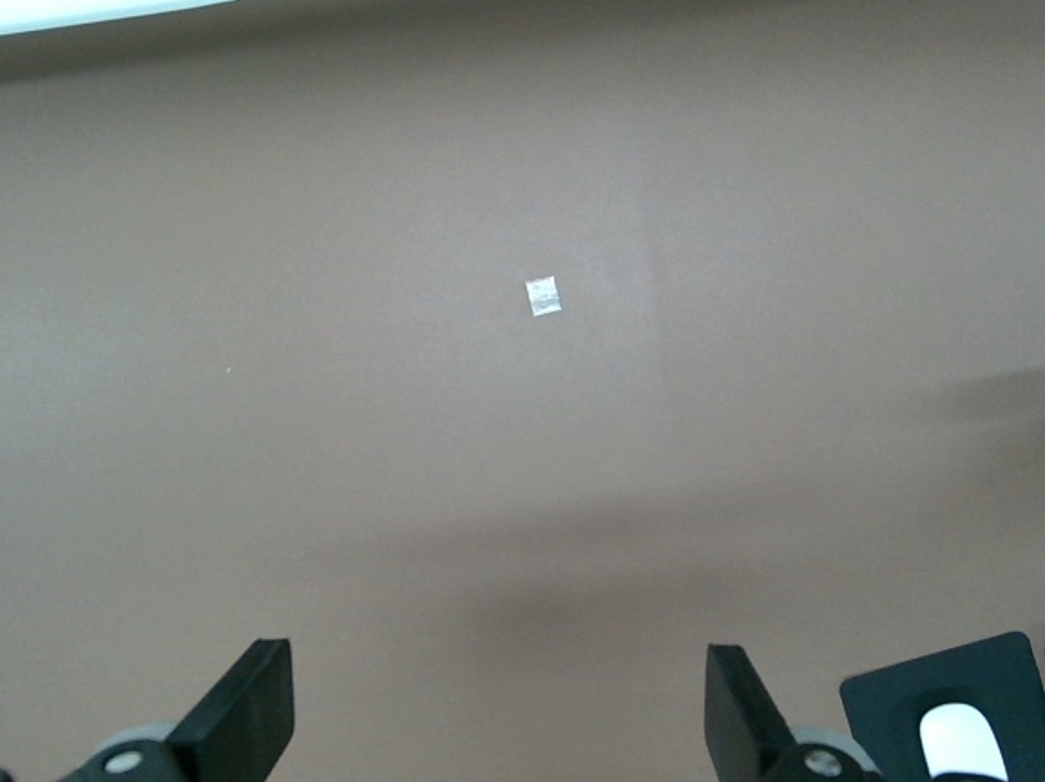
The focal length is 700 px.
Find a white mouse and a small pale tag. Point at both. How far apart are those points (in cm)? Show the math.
White mouse: at (960, 739), depth ~ 57.3 cm
Small pale tag: at (540, 297), depth ~ 59.2 cm
Offset across the image ~ 50.3 cm
Depth offset = 59.2 - 57.3 = 1.9 cm
Straight-line distance = sqrt(offset across the image**2 + depth offset**2) = sqrt(50.3**2 + 1.9**2) = 50.3 cm
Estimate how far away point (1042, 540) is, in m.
0.578
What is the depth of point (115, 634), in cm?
61.6
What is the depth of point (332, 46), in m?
0.591
